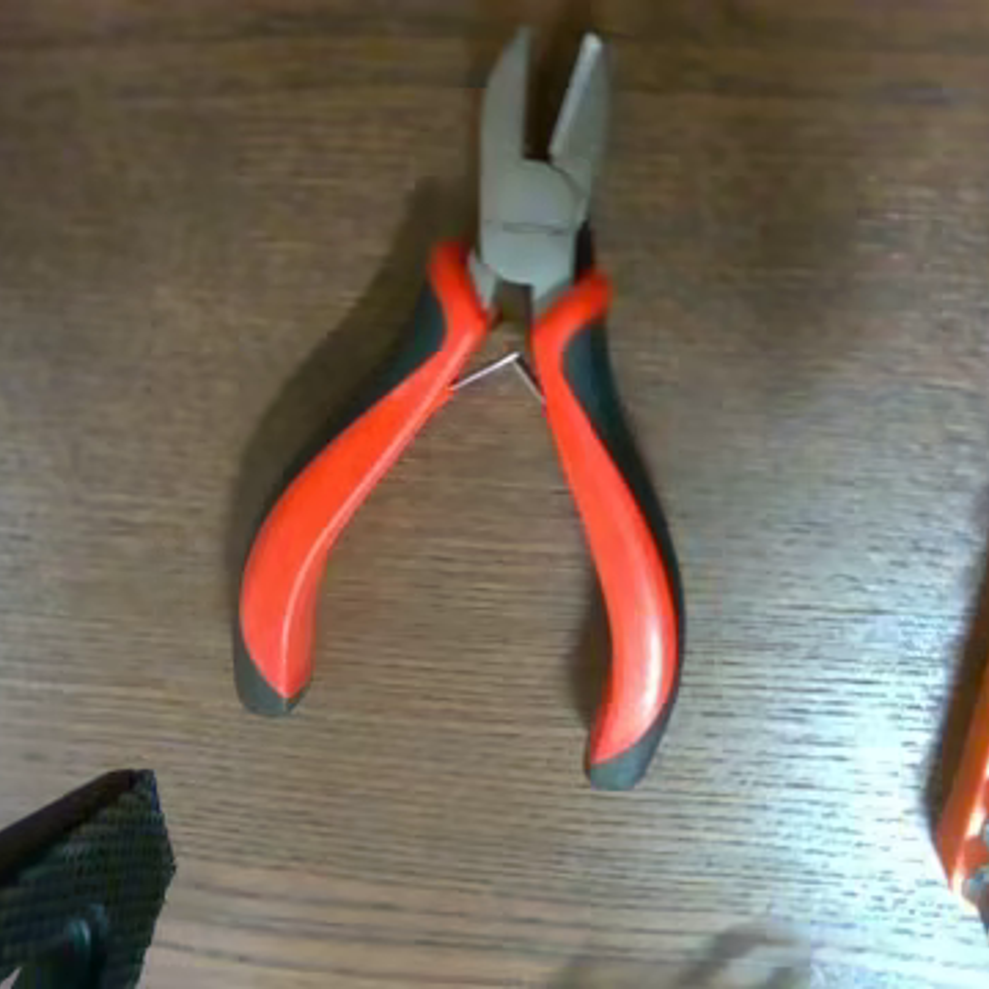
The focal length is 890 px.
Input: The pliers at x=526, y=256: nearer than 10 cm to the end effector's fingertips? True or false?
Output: True
